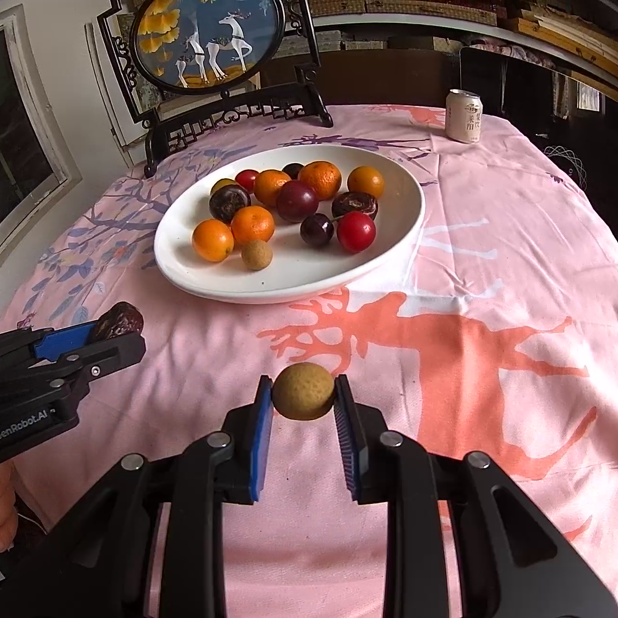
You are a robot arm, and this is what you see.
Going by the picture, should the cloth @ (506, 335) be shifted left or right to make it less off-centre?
left
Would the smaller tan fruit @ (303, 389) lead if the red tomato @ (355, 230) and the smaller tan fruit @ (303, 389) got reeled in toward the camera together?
yes
